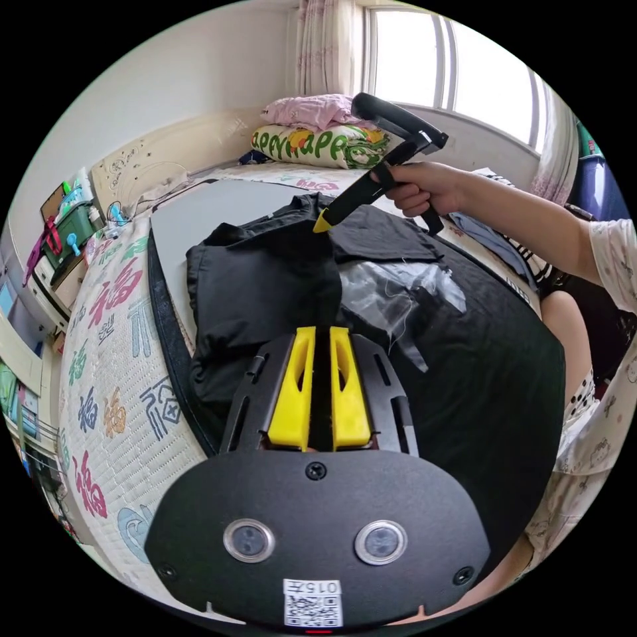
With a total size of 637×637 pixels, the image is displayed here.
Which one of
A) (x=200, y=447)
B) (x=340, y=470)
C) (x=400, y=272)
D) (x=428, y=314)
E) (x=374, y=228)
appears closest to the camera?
(x=340, y=470)

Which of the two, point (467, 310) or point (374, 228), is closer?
point (467, 310)

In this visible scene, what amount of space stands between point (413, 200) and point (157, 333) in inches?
18.17

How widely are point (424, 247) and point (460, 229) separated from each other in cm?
37.9

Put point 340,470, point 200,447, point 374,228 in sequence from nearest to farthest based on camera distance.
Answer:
point 340,470 → point 200,447 → point 374,228

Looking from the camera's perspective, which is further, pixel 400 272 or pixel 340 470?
pixel 400 272

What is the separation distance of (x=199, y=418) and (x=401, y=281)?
0.38 m

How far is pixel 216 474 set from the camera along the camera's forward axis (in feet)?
0.14

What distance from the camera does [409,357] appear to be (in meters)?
0.23

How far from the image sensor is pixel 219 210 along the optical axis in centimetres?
54.7

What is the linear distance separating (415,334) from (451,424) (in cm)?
13.0

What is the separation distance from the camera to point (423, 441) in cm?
16.2

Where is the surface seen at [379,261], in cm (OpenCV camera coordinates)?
(11.5, -12.8, 34.7)

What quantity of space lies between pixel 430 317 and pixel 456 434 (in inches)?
6.76

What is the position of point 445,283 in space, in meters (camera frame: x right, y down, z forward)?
(0.243, -0.083, 0.312)

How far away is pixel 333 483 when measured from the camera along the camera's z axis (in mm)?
43

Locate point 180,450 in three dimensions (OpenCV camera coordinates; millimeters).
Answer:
(-185, 163, 169)

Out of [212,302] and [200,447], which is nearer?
[200,447]

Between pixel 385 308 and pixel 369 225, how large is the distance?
290mm

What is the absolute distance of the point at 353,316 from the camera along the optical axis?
0.27 metres

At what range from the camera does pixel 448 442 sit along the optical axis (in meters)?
0.16

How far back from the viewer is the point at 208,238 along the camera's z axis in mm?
385

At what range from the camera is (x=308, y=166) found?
1178 millimetres
